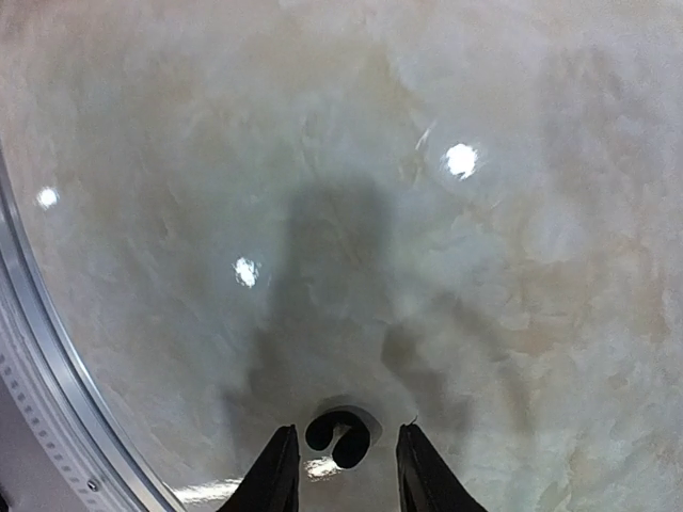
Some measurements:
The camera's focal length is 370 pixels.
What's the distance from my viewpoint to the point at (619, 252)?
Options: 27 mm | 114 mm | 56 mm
114 mm

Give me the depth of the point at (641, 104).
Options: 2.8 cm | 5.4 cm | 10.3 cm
10.3 cm

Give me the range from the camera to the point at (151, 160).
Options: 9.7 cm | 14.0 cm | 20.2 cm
14.0 cm

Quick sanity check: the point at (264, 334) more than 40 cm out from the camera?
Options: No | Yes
No

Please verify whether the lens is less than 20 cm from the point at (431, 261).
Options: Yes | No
Yes

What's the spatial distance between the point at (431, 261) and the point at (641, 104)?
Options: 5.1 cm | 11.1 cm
11.1 cm

